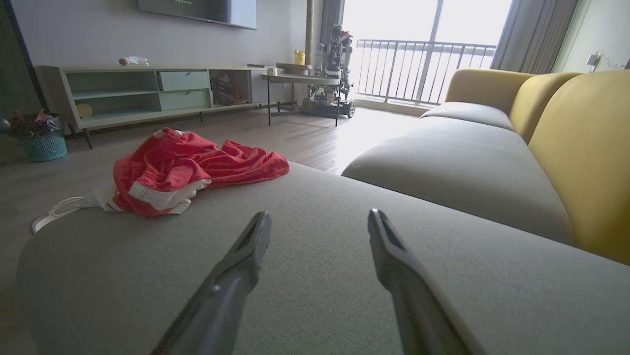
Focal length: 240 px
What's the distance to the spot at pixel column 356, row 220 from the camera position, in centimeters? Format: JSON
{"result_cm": 36.9}

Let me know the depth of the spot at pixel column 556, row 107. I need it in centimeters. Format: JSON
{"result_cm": 101.8}

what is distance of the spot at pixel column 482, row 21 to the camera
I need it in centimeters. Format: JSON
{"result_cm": 298.8}

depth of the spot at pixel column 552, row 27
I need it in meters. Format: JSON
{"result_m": 2.500}

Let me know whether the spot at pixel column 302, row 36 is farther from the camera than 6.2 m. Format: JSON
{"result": false}

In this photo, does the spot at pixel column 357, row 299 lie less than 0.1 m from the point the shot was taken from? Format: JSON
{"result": false}

